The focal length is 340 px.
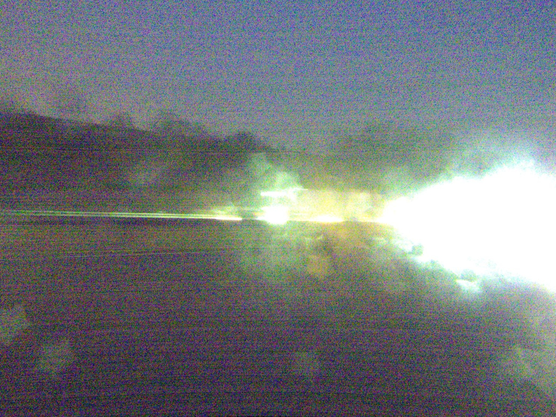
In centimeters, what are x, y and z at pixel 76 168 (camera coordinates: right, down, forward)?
(-2145, -408, 3544)

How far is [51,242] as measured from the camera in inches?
442

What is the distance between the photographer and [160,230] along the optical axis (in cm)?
1323

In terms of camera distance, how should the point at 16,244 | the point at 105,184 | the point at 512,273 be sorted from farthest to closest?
the point at 105,184
the point at 16,244
the point at 512,273

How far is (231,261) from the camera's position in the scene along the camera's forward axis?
994 centimetres

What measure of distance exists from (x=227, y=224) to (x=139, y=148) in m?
33.5

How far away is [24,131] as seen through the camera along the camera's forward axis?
3204 cm

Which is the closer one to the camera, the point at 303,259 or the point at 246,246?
the point at 303,259

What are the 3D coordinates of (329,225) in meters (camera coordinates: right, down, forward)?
(2.70, 0.83, 18.07)

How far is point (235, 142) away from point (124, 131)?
16520 mm

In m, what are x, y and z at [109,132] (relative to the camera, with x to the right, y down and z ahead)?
(-19.33, -8.38, 38.52)

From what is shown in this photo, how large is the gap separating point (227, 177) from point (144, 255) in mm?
35180

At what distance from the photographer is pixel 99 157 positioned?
38307 millimetres

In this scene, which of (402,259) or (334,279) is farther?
(402,259)

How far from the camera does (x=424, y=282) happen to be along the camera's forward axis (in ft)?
25.3

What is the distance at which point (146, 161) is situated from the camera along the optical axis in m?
41.2

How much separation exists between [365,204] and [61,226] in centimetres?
3652

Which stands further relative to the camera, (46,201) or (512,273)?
(46,201)

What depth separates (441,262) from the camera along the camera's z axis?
11.1 metres

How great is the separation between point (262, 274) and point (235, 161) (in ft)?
137

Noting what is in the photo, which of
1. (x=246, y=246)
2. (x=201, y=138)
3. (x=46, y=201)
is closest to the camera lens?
(x=246, y=246)

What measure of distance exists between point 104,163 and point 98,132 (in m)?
7.09

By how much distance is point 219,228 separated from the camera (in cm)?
1466
